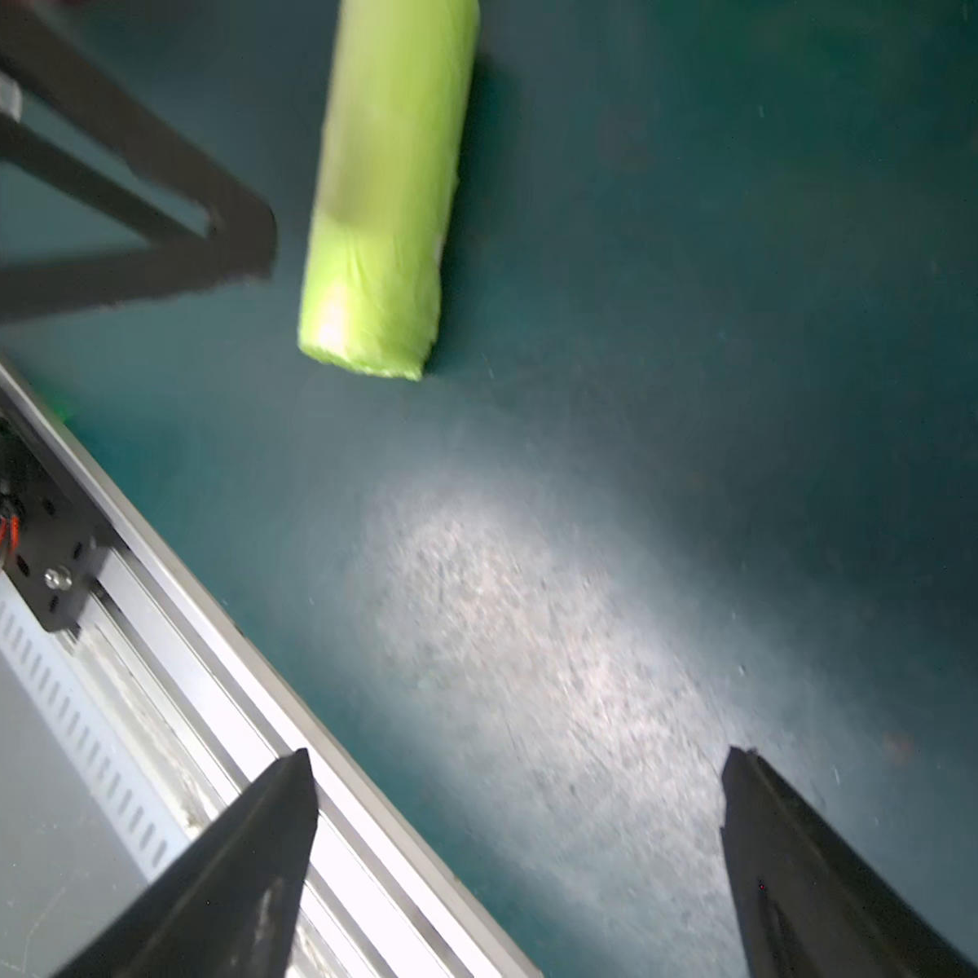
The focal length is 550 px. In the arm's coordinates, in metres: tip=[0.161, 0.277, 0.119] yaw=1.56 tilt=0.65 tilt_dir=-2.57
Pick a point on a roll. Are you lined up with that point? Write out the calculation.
Roll: at (385, 194)
Where the gripper would land, going straight down: (635, 653)
Offset right in the picture ≈ -0.078 m
Offset up in the picture ≈ 0.151 m
Picture right, in the arm's axes = (cos(yaw), sin(yaw)) = (cos(1.56), sin(1.56)) = (0.011, 1.000)
Picture up, in the arm's axes = (-sin(yaw), cos(yaw)) = (-1.000, 0.011)
Move = offset right * picture right + offset up * picture up = -0.078 * (0.011, 1.000) + 0.151 * (-1.000, 0.011) = (-0.152, -0.076) m
Goal = tip + move = (0.161, 0.277) + (-0.152, -0.076) = (0.009, 0.201) m
Distance to move = sqrt((-0.152)^2 + (-0.076)^2) = 0.170 m
Lined up (within 0.02 m)? 0.170 >= 0.02, so no
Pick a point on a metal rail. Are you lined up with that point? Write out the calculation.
Metal rail: at (182, 645)
Where the gripper would land, going straight down: (635, 653)
Offset right in the picture ≈ -0.228 m
Offset up in the picture ≈ -0.016 m
Picture right, in the arm's axes = (cos(yaw), sin(yaw)) = (cos(1.56), sin(1.56)) = (0.011, 1.000)
Picture up, in the arm's axes = (-sin(yaw), cos(yaw)) = (-1.000, 0.011)
Move = offset right * picture right + offset up * picture up = -0.228 * (0.011, 1.000) + (-0.016) * (-1.000, 0.011) = (0.013, -0.228) m
Goal = tip + move = (0.161, 0.277) + (0.013, -0.228) = (0.174, 0.049) m
Distance to move = sqrt(0.013^2 + (-0.228)^2) = 0.228 m
Lined up (within 0.02 m)? 0.228 >= 0.02, so no
